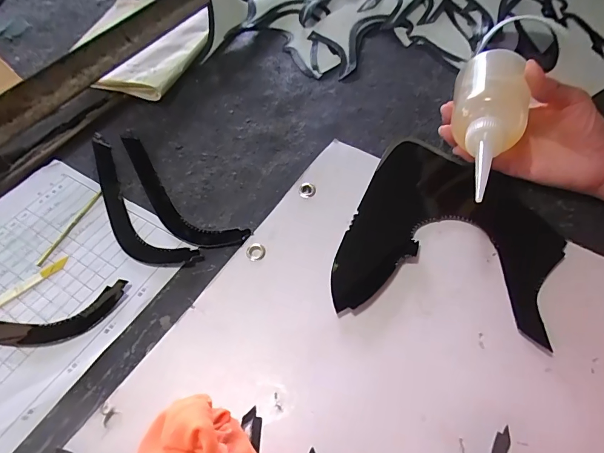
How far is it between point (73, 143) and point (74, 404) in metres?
0.288

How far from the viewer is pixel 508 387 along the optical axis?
26.7cm

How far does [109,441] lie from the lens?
10.11 inches

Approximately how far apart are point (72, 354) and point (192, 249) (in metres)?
0.120

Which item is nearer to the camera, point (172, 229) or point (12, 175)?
point (172, 229)

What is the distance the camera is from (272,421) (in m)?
0.261

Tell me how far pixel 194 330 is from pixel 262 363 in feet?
0.197

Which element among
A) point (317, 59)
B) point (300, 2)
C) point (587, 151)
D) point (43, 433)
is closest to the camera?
point (43, 433)

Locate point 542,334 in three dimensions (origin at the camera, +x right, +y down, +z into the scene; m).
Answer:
(0.174, 0.078, 0.282)

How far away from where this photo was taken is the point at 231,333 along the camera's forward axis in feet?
0.973

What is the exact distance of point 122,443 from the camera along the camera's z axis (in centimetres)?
25.5

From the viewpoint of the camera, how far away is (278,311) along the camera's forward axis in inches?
12.00

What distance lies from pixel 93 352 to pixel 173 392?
0.242ft

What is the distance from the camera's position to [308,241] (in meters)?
0.344

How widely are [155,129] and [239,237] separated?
0.193 meters

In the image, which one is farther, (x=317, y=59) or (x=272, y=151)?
(x=317, y=59)

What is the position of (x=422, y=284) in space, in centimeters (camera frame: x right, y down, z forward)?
(9.7, 4.7, 31.2)

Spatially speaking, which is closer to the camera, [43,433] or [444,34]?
[43,433]

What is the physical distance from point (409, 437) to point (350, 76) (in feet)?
1.265

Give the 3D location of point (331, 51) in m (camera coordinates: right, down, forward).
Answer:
(0.037, -0.225, 0.500)

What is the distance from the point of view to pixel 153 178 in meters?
0.398

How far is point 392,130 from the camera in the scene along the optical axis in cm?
41.3

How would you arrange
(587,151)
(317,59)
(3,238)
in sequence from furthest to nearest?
(317,59) > (3,238) > (587,151)
